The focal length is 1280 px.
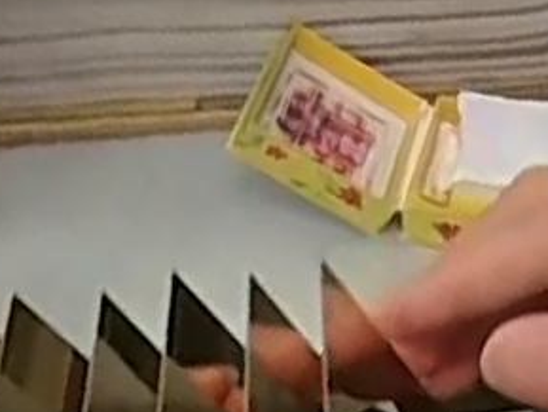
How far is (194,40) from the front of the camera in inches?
16.93

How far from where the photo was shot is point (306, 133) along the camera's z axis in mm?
409

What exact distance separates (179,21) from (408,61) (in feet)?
0.259

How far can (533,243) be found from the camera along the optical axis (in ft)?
0.819

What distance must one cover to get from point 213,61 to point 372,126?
0.192ft

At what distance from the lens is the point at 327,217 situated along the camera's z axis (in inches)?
15.84

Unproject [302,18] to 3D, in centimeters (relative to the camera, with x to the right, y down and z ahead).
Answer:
(0.9, -6.2, 42.6)

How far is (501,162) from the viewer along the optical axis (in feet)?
1.325

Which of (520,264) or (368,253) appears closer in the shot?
(520,264)

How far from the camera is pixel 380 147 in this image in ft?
1.377

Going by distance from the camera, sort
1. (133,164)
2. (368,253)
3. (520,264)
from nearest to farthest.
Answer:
1. (520,264)
2. (368,253)
3. (133,164)

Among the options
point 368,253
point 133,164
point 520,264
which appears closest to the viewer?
point 520,264

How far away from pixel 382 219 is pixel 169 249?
0.221ft

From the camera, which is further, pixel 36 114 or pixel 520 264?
pixel 36 114

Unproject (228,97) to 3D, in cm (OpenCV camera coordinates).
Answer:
(-1.6, -3.7, 44.3)

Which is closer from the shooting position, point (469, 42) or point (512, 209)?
point (512, 209)

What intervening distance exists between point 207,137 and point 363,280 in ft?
0.265

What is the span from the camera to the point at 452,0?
41.9cm

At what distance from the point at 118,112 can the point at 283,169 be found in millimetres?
80

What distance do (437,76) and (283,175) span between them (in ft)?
0.265

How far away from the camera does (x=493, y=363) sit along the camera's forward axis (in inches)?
9.56

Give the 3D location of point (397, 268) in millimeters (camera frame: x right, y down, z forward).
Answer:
(38, 19, 396)

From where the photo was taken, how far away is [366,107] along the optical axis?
16.81 inches
